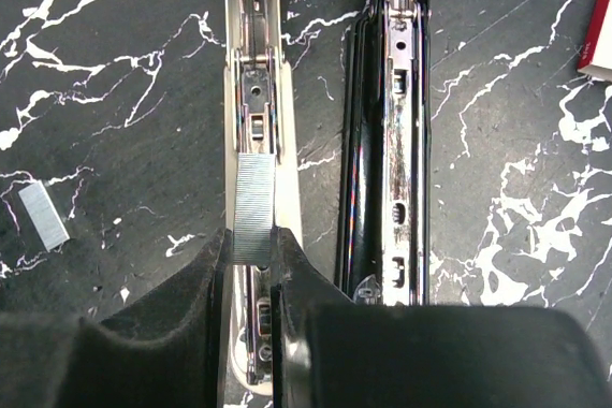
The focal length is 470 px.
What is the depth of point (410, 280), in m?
0.18
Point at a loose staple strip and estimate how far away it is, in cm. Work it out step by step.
Location: (43, 214)
Edge pixels: (28, 184), (59, 246)
Size in the image = sqrt((59 - 28)**2 + (246 - 184)**2) = 69 px
Real size ~ 3.3 cm
Distance = focal length * real size / size in the image = 470 * 3.3 / 69 = 22.5 cm
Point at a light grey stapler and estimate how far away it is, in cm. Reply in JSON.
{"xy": [252, 51], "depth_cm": 20.3}
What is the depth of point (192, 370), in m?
0.07
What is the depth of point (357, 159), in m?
0.21
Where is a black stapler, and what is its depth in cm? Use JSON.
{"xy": [391, 135], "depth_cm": 19.2}
